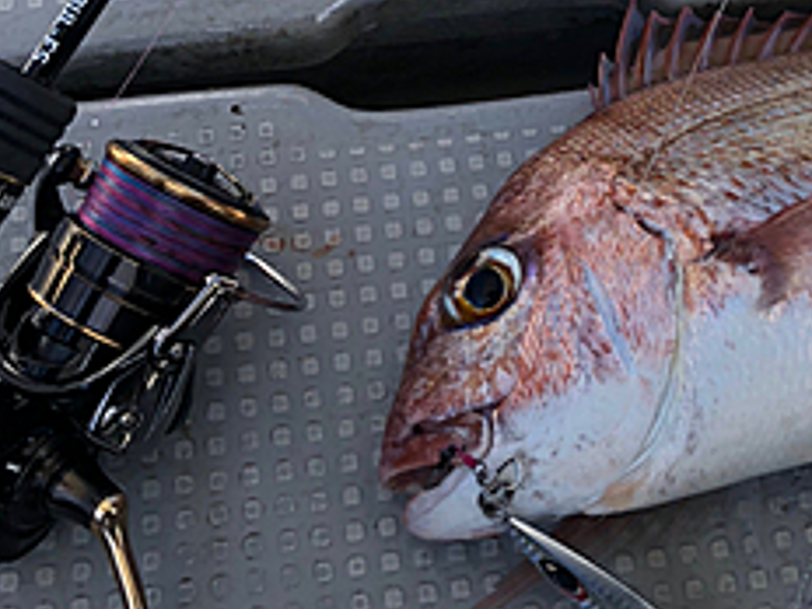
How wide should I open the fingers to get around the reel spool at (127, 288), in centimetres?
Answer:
4.9
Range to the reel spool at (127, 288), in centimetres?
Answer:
52.0
